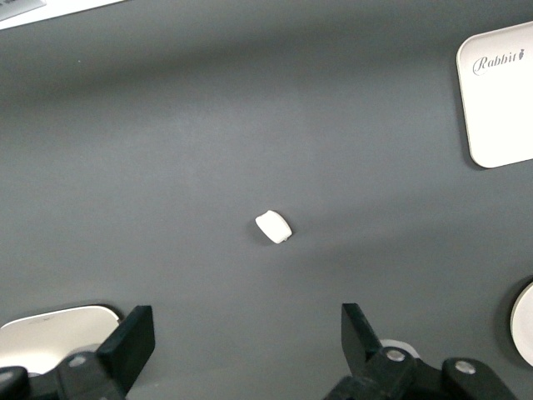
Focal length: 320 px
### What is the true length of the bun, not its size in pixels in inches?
About 2.3 inches

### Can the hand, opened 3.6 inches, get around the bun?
Yes

